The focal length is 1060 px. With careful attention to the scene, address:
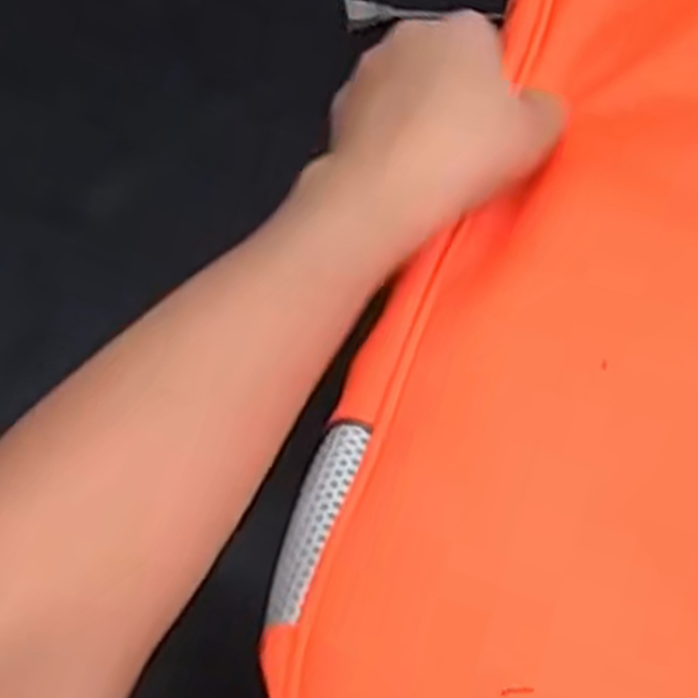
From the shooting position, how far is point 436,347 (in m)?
0.36

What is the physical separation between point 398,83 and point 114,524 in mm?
184

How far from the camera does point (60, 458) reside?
0.29 m

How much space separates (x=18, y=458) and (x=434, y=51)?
0.678 ft

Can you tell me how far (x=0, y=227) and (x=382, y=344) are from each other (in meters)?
0.37

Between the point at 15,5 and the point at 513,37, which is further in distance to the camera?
the point at 15,5

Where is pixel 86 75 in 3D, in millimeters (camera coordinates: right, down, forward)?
(-181, -188, 729)

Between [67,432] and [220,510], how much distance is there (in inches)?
2.02

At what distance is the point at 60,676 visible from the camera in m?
0.27

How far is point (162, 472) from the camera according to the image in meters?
0.29

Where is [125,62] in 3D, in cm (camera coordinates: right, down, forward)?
(-15.7, -20.1, 74.4)

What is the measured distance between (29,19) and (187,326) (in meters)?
0.52

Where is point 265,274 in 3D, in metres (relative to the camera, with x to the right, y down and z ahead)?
(-0.026, -0.023, 0.326)

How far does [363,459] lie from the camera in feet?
1.10

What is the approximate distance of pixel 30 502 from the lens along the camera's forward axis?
0.28m

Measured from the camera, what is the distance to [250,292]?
32.2 centimetres

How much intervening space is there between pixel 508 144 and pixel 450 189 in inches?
1.41

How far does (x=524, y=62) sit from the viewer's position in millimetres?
451

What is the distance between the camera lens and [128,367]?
30.3 centimetres
